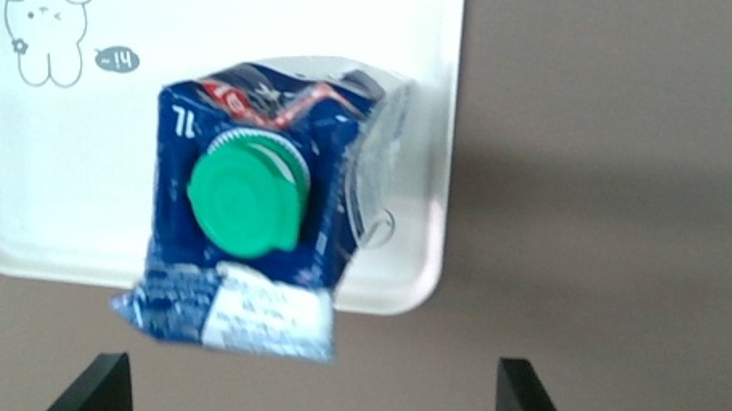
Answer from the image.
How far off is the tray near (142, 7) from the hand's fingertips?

~10.6 inches.

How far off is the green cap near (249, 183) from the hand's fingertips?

~2.1 inches.

